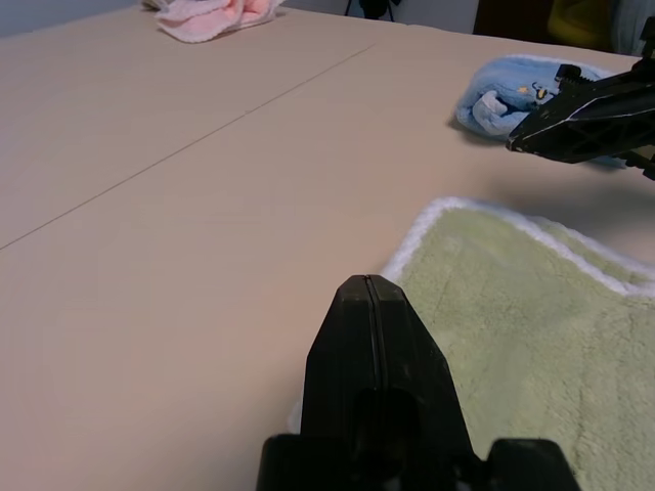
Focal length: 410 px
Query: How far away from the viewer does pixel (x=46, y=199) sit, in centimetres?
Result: About 30.2 cm.
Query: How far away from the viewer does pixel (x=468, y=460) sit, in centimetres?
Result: About 6.4 cm.
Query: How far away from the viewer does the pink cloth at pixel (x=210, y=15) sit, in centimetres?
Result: About 63.1 cm.
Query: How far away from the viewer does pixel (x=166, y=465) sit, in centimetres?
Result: About 16.4 cm.
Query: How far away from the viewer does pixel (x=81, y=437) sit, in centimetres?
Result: About 17.4 cm.
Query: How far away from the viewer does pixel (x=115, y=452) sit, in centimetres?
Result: About 16.9 cm.
